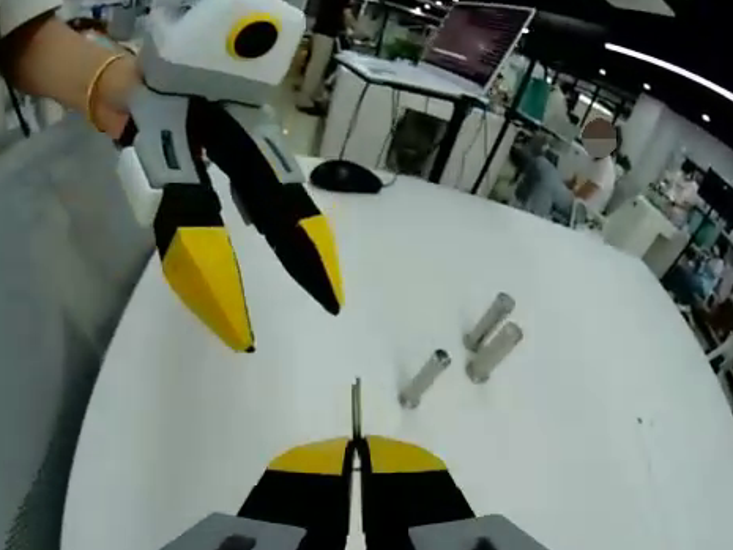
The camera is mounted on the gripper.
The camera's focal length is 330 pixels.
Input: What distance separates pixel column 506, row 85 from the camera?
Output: 179.8 centimetres.
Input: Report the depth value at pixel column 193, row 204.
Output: 11.3 centimetres.
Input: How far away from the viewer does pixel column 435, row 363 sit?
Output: 21.3 centimetres.
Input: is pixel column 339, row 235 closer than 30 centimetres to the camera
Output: No.
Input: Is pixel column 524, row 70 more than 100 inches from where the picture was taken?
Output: No.
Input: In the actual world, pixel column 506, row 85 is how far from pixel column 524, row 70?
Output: 31.9 centimetres.
